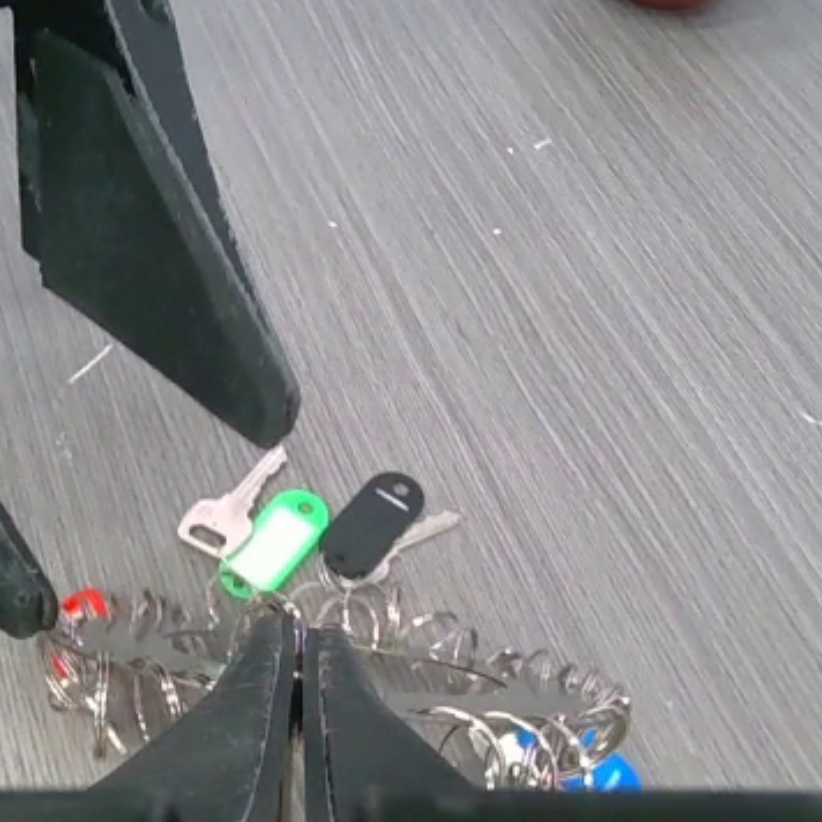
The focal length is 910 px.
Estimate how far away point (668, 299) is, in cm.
38.5
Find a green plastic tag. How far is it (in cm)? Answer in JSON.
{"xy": [292, 522], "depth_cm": 31.7}
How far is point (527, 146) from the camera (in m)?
0.426
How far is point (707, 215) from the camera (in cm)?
41.2
